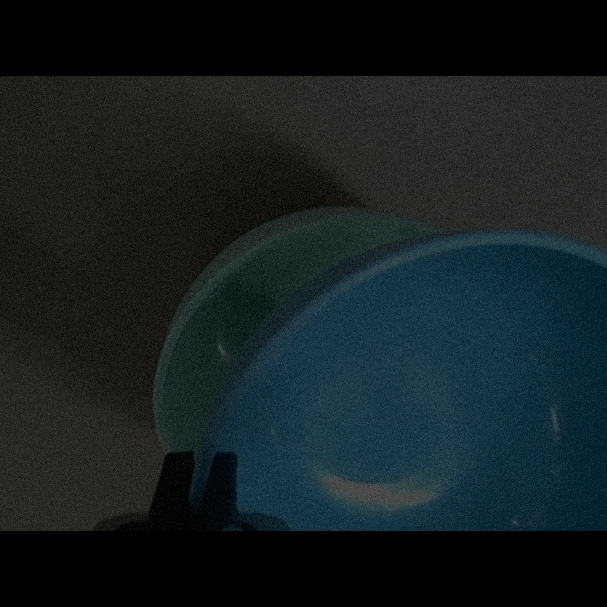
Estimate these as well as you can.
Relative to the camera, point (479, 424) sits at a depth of 18.8 cm.
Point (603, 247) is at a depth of 29.3 cm.
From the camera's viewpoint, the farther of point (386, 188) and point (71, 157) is point (386, 188).
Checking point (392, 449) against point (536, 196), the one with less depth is point (392, 449).
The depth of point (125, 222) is 23.0 cm.
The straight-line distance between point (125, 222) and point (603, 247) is 21.4 cm.
